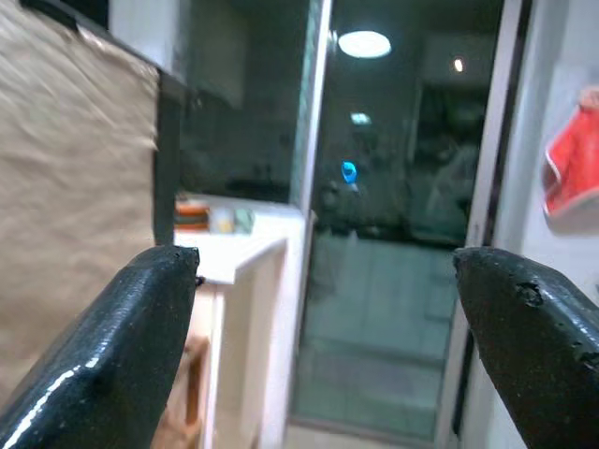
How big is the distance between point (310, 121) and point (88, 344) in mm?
1118

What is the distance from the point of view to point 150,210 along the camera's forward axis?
1.666 feet

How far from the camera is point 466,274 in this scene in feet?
0.309

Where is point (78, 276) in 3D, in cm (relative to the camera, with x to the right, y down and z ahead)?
(-22.8, 5.7, 38.0)

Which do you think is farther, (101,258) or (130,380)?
(101,258)

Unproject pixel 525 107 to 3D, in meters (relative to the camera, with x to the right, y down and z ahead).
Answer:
(0.625, -0.315, 1.024)

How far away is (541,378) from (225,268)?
687mm

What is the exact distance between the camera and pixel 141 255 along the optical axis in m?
0.083

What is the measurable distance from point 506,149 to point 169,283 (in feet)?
3.941

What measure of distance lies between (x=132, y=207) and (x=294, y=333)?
841 millimetres

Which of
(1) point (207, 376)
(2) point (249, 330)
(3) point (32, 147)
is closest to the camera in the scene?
(3) point (32, 147)

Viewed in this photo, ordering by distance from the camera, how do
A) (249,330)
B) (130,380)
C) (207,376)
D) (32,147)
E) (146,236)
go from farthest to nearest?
(249,330) → (207,376) → (146,236) → (32,147) → (130,380)

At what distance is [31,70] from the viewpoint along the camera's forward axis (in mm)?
311

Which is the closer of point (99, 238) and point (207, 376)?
point (99, 238)

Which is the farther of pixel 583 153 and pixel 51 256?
pixel 583 153

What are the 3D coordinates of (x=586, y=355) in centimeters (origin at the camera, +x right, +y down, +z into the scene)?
(4.6, 2.2, 6.0)

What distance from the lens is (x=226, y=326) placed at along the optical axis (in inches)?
30.38

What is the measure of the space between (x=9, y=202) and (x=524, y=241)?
3.688 feet

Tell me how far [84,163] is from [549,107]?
1.067m

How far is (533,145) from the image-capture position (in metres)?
1.004

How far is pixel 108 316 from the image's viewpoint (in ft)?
0.207

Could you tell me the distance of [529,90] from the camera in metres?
1.013

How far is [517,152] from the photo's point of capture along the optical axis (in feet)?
3.437
